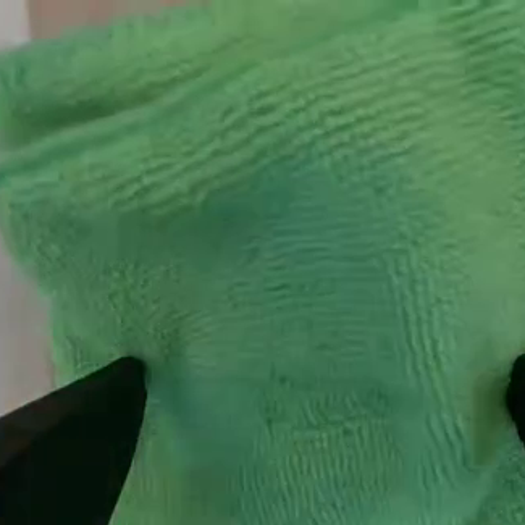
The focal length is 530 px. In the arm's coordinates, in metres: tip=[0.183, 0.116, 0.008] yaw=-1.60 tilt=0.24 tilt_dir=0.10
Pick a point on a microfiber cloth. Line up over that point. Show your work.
Microfiber cloth: pixel (336, 277)
Where the gripper would land: (339, 378)
Error right in the picture ≈ -0.002 m
Error up in the picture ≈ 0.022 m
Picture right, in the arm's axes = (cos(yaw), sin(yaw)) = (cos(-1.60), sin(-1.60)) = (-0.029, -1.000)
Picture up, in the arm's axes = (-sin(yaw), cos(yaw)) = (1.000, -0.029)
Move = error right × picture right + error up × picture up = -0.002 × (-0.029, -1.000) + 0.022 × (1.000, -0.029) = (0.022, 0.001) m
Target = tip + move = (0.183, 0.116) + (0.022, 0.001) = (0.205, 0.117) m
Length of the move = √(0.022² + 0.001²) = 0.022 m
Lined up already (within 0.02 m)? 0.022 ≥ 0.02, so no
